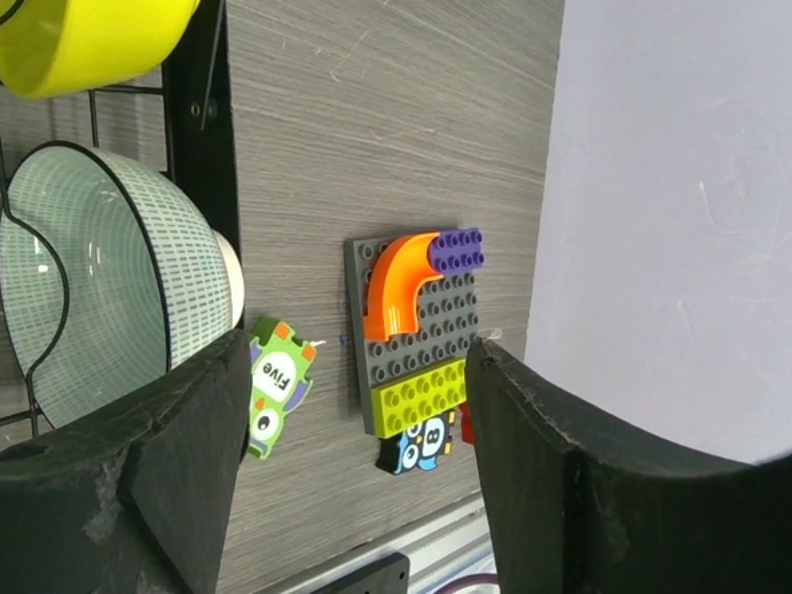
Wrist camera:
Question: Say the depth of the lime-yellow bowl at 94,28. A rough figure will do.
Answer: about 16 cm

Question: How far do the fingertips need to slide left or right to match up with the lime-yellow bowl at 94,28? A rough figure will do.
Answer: 7 cm left

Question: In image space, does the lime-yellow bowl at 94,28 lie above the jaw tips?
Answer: yes

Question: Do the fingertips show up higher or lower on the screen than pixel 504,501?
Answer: higher

